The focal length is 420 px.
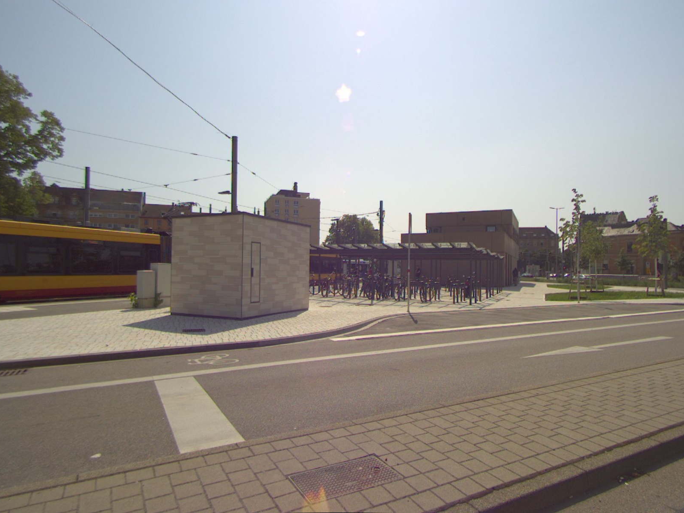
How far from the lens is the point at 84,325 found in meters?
9.62

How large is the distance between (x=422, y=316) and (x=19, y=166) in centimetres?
4396

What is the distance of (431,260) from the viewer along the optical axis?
125ft

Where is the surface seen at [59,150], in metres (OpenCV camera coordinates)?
(-30.24, -10.86, 44.86)

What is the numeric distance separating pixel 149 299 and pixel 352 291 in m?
9.91

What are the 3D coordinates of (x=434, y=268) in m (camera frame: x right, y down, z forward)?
(8.34, 1.03, 38.02)

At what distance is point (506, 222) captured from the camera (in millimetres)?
44071

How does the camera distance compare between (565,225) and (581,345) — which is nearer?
(581,345)

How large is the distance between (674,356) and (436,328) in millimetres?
4761

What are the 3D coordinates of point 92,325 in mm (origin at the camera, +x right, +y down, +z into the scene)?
(-5689, 1520, 9526)

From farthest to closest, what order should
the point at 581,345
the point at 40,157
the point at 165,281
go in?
the point at 40,157 → the point at 165,281 → the point at 581,345

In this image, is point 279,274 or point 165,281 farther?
point 165,281

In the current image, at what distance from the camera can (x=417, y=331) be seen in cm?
972

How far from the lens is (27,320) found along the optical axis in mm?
9982

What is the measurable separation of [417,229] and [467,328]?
29.2m

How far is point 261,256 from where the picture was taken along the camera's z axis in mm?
12435

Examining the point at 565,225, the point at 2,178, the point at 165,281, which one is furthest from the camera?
the point at 2,178

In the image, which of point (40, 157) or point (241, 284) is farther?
point (40, 157)

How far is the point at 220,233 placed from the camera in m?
11.8

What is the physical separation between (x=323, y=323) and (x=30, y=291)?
14.4 meters

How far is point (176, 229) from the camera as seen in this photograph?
12532mm

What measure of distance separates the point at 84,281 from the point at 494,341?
60.7ft

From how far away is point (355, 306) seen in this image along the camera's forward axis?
1479cm
